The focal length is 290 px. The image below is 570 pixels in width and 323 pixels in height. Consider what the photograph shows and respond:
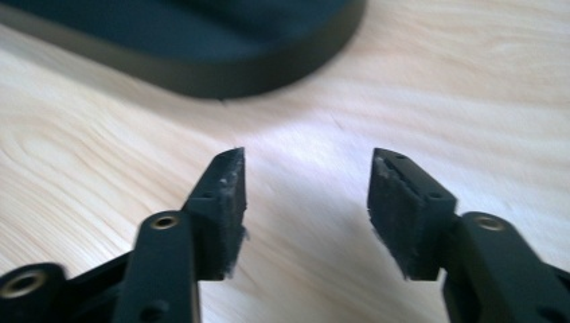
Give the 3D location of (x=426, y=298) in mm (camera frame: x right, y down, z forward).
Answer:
(52, 50, 105)

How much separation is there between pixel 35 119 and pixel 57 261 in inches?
3.32

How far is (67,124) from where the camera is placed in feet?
0.513

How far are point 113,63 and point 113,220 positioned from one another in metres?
0.083

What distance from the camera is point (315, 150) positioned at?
0.134 meters

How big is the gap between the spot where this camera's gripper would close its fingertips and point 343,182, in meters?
0.022

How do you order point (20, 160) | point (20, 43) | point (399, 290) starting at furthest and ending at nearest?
1. point (20, 43)
2. point (20, 160)
3. point (399, 290)

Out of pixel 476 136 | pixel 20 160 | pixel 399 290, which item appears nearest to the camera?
pixel 399 290

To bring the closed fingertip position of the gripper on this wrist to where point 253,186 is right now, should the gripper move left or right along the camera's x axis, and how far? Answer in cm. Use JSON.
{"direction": "left", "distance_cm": 2.3}

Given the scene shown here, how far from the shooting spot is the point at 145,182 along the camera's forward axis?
13.8 cm

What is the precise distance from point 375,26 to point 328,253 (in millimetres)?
122

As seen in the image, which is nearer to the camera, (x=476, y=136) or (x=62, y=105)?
(x=476, y=136)

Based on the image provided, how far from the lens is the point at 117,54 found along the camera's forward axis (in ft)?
0.458

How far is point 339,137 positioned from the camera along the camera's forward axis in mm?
135

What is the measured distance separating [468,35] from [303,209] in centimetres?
12.3

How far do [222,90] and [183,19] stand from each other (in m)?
0.072

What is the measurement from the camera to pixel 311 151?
5.27 inches

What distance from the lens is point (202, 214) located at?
7.2 cm

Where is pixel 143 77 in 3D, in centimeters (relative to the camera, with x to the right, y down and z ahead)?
(-7.4, -4.4, 15.2)

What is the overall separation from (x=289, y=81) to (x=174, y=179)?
0.073m

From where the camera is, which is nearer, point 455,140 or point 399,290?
point 399,290

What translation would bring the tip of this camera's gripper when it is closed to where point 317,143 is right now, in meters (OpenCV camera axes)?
(0.007, -0.015, 0.023)

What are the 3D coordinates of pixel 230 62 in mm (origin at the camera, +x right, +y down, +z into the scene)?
(-23, -42, 123)

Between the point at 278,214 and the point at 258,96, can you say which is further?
the point at 258,96

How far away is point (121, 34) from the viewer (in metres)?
0.179

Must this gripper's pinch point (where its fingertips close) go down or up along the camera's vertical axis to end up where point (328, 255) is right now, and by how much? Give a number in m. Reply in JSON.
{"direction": "down", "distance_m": 0.031}

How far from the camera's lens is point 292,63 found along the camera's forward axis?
13.3 centimetres
